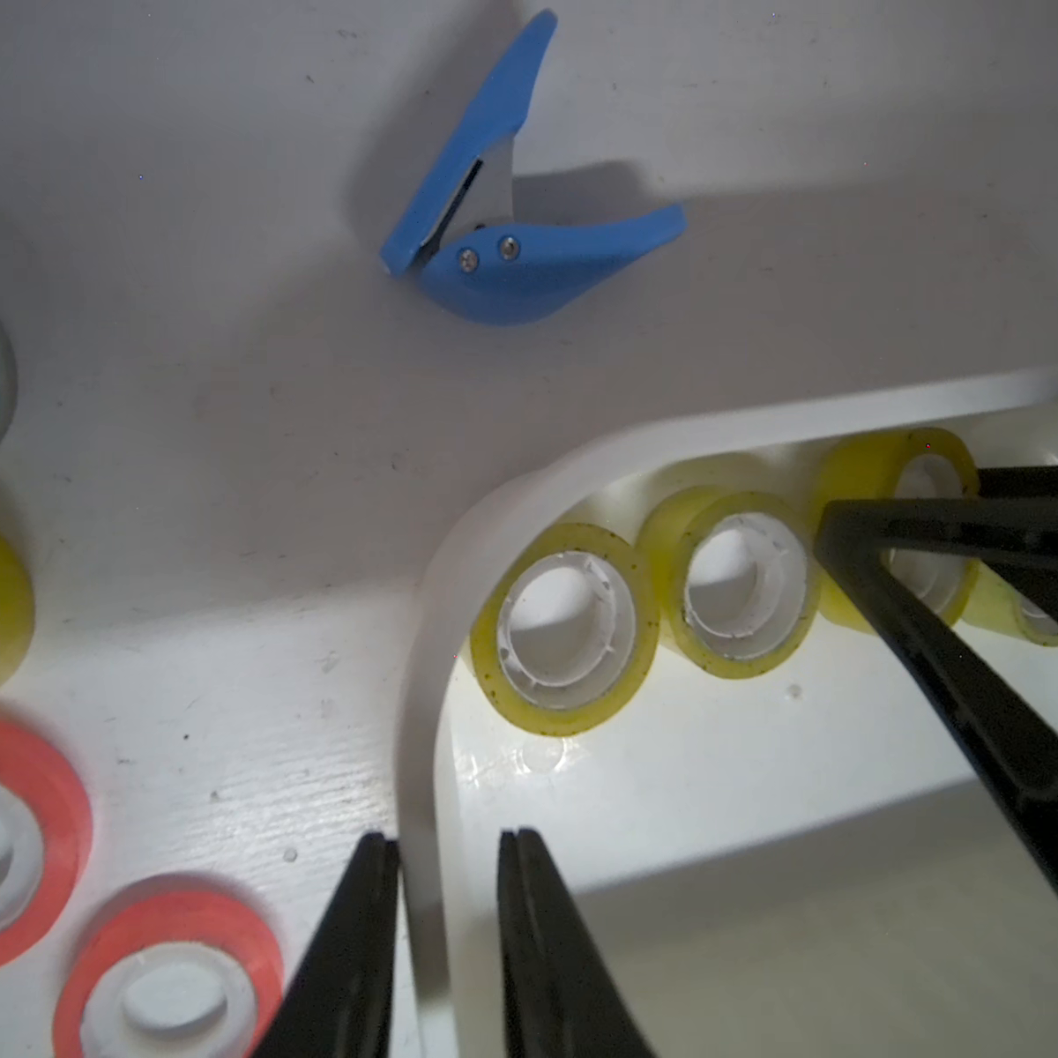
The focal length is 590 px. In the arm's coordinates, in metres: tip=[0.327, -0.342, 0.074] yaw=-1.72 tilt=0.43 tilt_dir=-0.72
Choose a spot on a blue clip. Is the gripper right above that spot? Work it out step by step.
Blue clip: pixel (502, 270)
Spot straight below the gripper: (457, 855)
Error right in the picture ≈ 0.019 m
Error up in the picture ≈ 0.096 m
Picture right, in the arm's axes = (cos(yaw), sin(yaw)) = (cos(-1.72), sin(-1.72)) = (-0.149, -0.989)
Picture up, in the arm's axes = (-sin(yaw), cos(yaw)) = (0.989, -0.149)
Move = error right × picture right + error up × picture up = 0.019 × (-0.149, -0.989) + 0.096 × (0.989, -0.149) = (0.092, -0.033) m
Target = tip + move = (0.327, -0.342) + (0.092, -0.033) = (0.419, -0.375) m
Distance to move = √(0.092² + (-0.033)²) = 0.098 m
Lined up (within 0.02 m)? 0.098 ≥ 0.02, so no
